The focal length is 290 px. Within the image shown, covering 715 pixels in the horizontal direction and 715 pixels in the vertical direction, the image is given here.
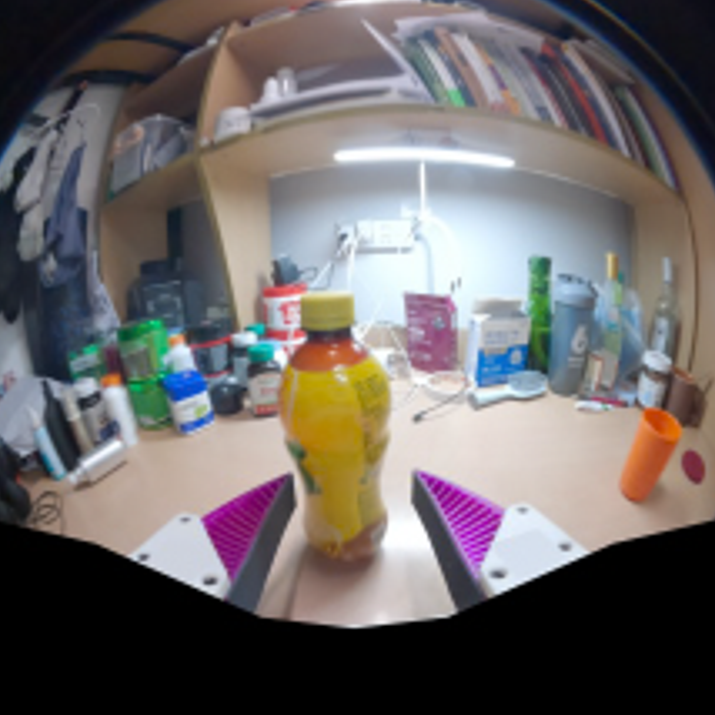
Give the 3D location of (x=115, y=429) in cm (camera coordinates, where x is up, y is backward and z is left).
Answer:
(-11.0, -32.4, 38.0)

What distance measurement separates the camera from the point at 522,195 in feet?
1.903

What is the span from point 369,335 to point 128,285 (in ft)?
2.183

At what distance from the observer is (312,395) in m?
0.142

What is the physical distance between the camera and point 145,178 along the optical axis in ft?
1.247

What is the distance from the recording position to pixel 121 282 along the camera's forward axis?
559 millimetres

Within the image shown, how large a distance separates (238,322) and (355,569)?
0.487m

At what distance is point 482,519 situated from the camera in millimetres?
89

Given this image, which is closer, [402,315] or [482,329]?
[482,329]

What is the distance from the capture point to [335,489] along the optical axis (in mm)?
161

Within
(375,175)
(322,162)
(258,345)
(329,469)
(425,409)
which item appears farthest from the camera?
(375,175)

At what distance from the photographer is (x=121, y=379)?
14.65 inches

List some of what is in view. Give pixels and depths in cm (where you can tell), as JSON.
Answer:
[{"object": "wooden desk", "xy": [549, 476], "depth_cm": 26.7}, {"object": "red cap", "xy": [693, 466]}]

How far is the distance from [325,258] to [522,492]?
66.4 centimetres

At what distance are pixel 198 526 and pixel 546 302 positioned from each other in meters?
0.615

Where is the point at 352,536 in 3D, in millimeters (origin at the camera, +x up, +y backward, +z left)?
(-126, -178, 3)

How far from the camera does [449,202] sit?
632mm

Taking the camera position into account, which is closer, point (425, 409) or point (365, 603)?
point (365, 603)
